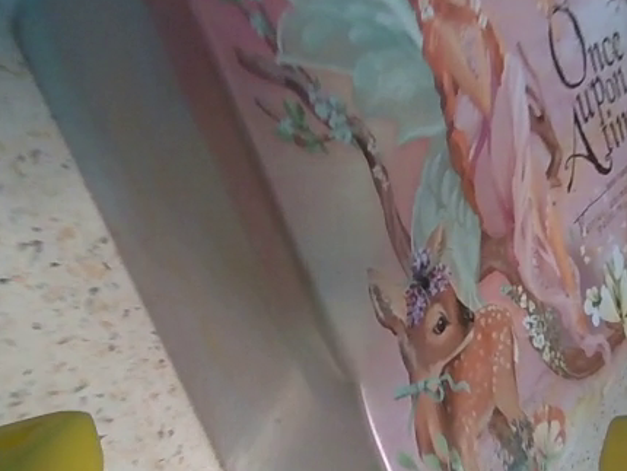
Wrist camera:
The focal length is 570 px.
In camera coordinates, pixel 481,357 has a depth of 5 in.
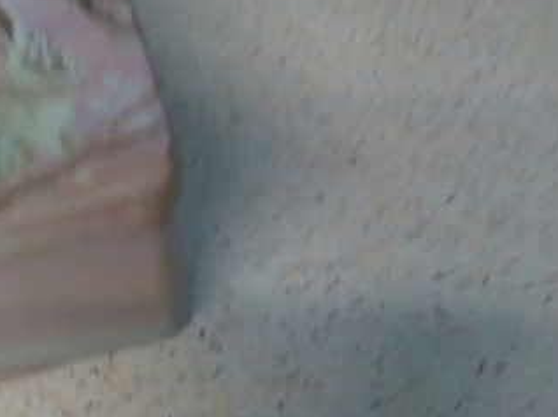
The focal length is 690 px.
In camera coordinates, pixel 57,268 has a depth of 7 in.
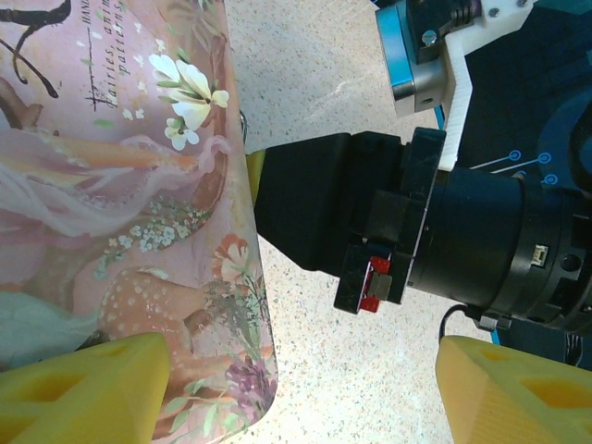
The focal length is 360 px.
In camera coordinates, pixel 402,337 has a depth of 15 in.
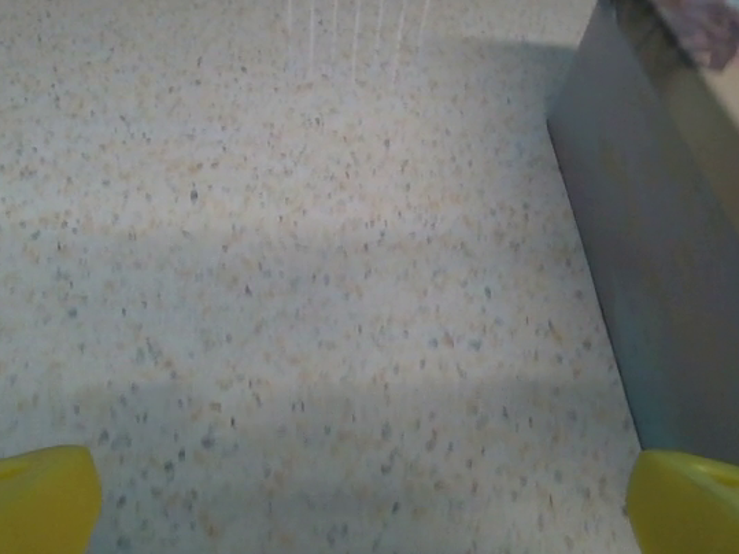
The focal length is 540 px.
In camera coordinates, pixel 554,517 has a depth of 6 in.
